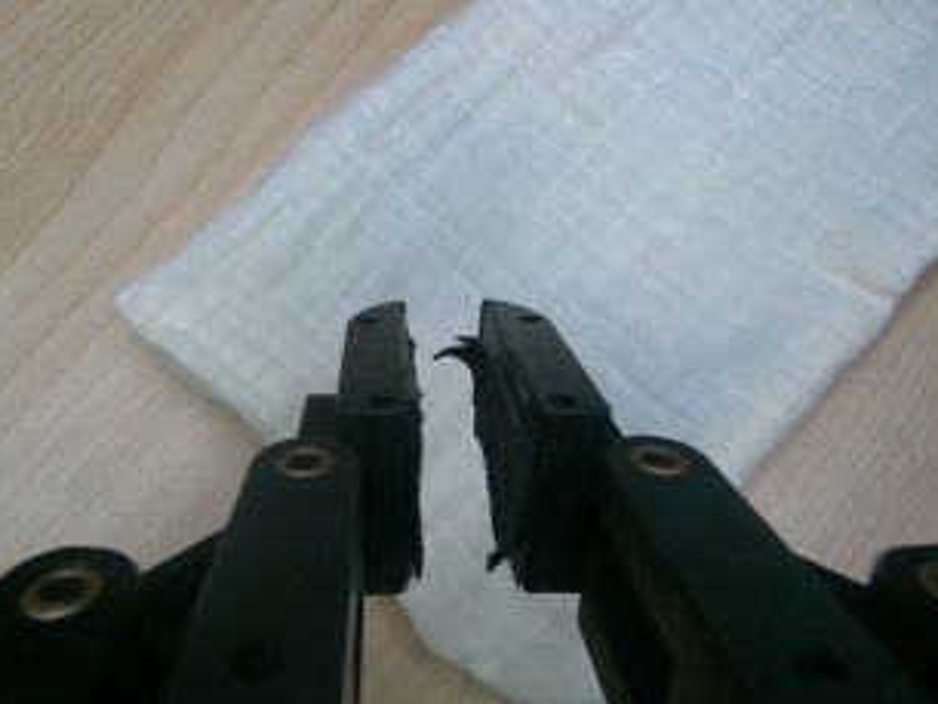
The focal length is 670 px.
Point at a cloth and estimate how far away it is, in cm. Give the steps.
Location: (681, 170)
Edge pixels: (383, 76), (824, 386)
Size in pixels = sqrt((824 - 383)^2 + (386 - 76)^2) = 539 px
True size: about 14.7 cm
Distance = focal length * true size / size in pixels = 670 * 14.7 / 539 = 18.3 cm
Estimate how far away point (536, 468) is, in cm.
7.9
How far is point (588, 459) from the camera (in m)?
0.080
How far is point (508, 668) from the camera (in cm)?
14.3
